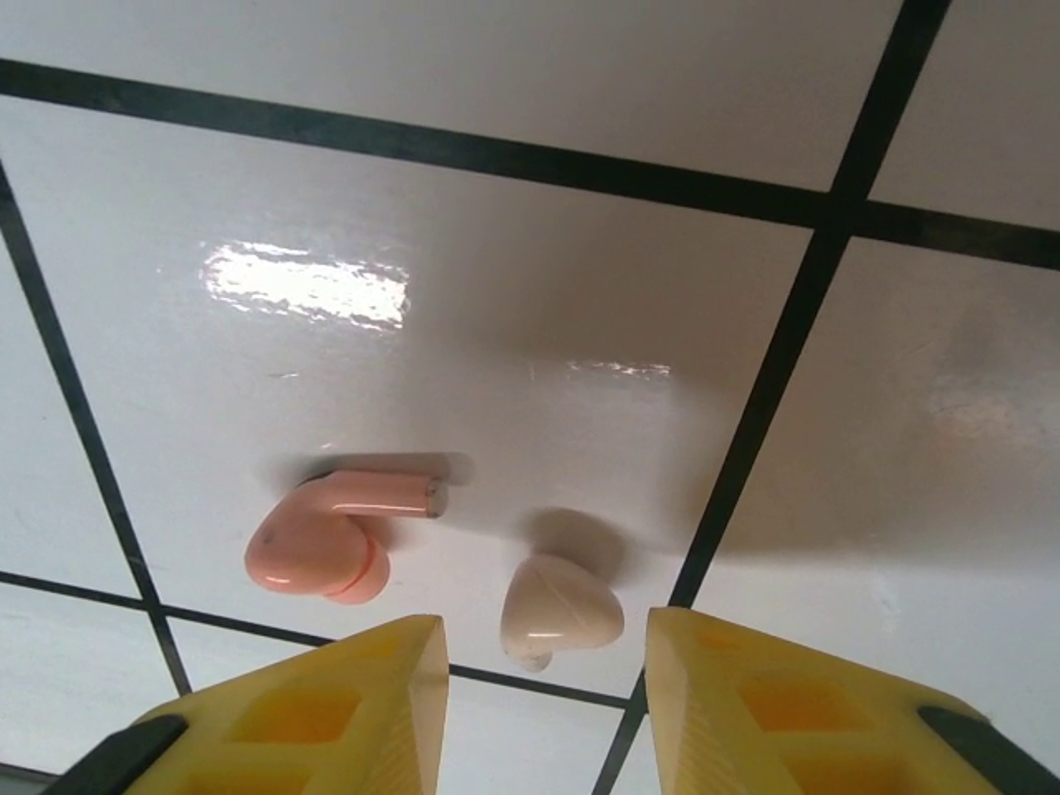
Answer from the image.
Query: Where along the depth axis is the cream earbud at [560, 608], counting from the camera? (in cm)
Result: 9.5
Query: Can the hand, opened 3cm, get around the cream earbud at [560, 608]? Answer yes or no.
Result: yes
